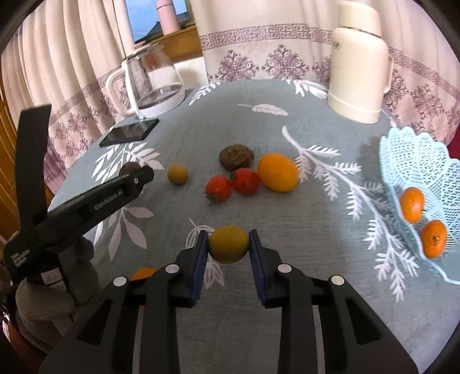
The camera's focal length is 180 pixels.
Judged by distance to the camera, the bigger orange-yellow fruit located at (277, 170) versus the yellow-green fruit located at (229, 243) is farther.
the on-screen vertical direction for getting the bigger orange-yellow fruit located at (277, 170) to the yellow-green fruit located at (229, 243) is down
